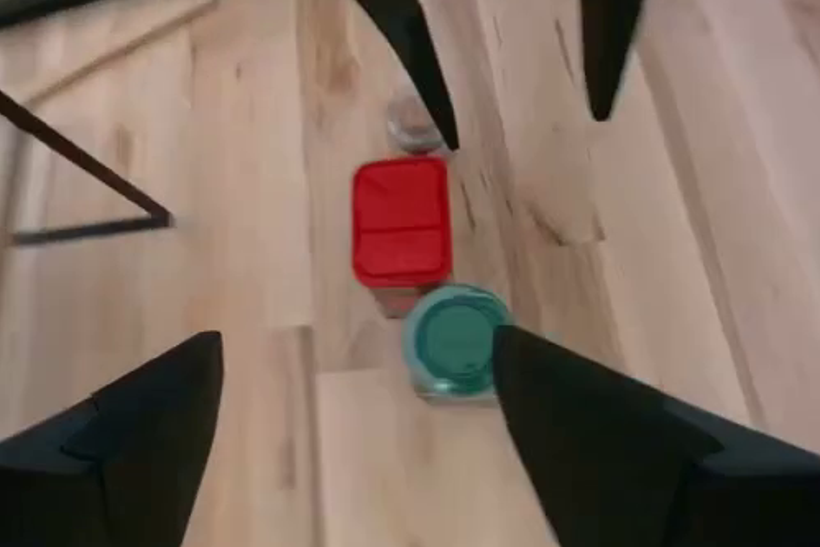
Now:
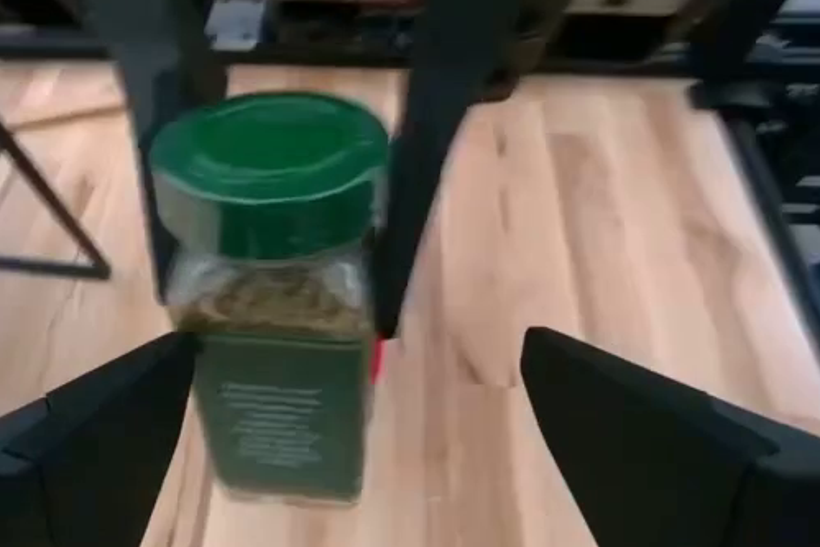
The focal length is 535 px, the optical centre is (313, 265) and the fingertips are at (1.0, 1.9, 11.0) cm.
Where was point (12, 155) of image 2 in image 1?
[37, 135]
